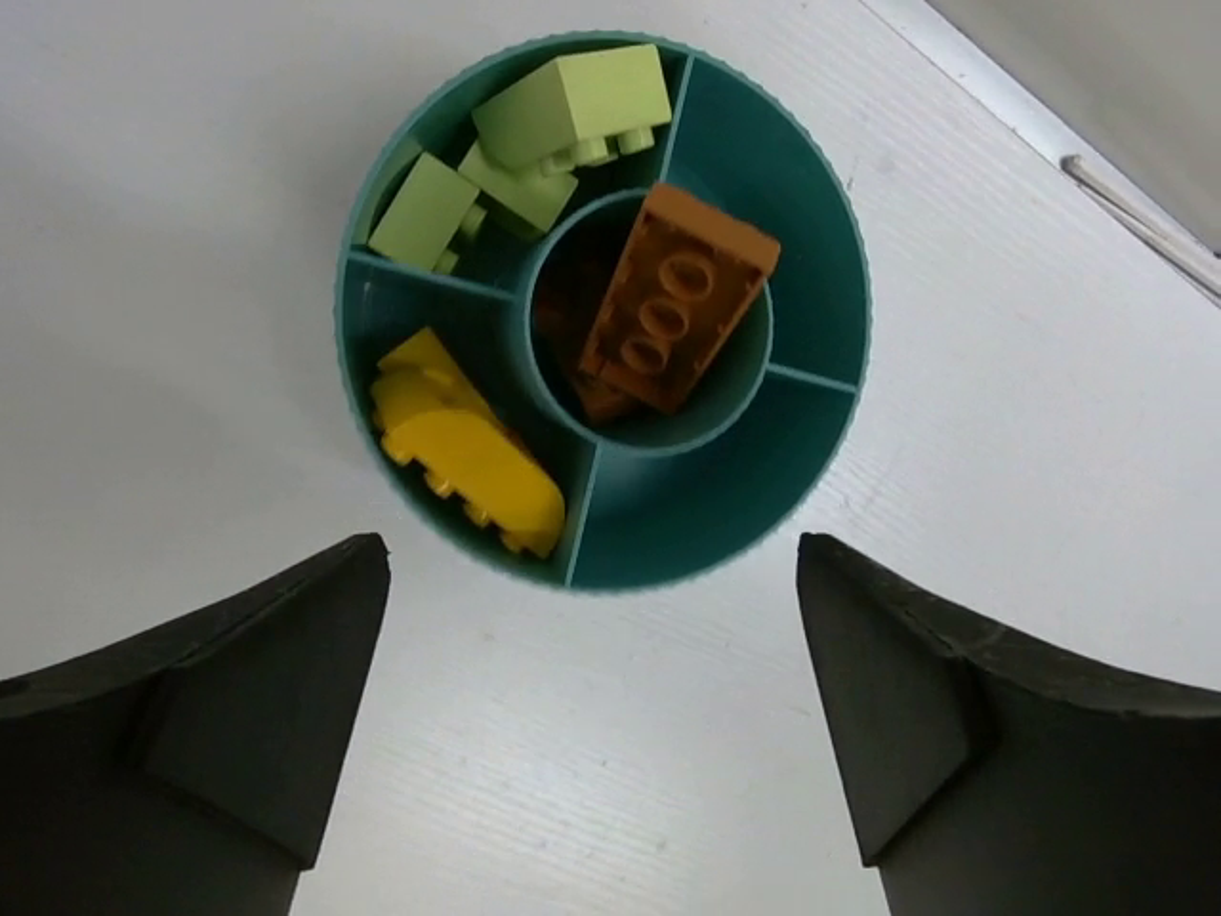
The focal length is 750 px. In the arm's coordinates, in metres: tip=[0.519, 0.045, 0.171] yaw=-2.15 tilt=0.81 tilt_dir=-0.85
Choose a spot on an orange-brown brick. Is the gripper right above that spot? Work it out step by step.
Orange-brown brick: at (693, 268)
Spot straight below the gripper: (534, 500)
Offset right in the picture ≈ 0.033 m
Offset up in the picture ≈ 0.060 m
Picture right, in the arm's axes = (cos(yaw), sin(yaw)) = (cos(-2.15), sin(-2.15)) = (-0.547, -0.837)
Picture up, in the arm's axes = (-sin(yaw), cos(yaw)) = (0.837, -0.547)
Move = offset right * picture right + offset up * picture up = 0.033 * (-0.547, -0.837) + 0.060 * (0.837, -0.547) = (0.032, -0.060) m
Goal = tip + move = (0.519, 0.045) + (0.032, -0.060) = (0.551, -0.015) m
Distance to move = sqrt(0.032^2 + (-0.060)^2) = 0.068 m
Lined up (within 0.02 m)? 0.068 >= 0.02, so no
